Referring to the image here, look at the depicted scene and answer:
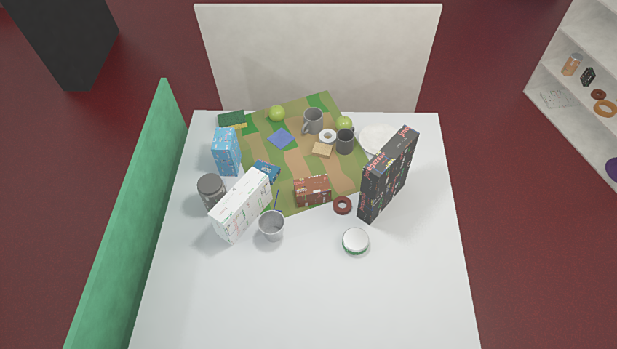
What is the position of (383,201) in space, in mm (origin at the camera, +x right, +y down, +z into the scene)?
(243, 88, 1310)

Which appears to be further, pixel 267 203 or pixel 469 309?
pixel 267 203

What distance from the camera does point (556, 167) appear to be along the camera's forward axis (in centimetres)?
227.4

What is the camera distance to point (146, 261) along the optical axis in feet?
4.590

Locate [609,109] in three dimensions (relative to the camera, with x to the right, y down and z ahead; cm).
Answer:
(161.6, -35.0, 218.1)

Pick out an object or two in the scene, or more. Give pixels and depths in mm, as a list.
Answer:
- can (355, 241): 1269 mm
- box (385, 174): 1140 mm

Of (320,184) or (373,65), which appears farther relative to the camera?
(373,65)

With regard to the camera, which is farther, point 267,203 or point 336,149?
point 336,149

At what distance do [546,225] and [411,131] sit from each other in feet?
4.359

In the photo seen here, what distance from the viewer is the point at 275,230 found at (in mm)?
1333

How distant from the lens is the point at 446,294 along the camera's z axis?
120.1cm

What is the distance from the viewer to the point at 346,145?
145.4 centimetres

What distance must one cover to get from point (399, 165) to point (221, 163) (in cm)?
60.3

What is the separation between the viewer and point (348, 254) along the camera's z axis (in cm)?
128.2

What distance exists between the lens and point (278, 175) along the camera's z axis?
1.456 metres

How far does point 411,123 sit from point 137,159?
3.299 feet

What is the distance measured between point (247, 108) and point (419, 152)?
1.006 m

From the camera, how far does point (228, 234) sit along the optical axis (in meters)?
1.248
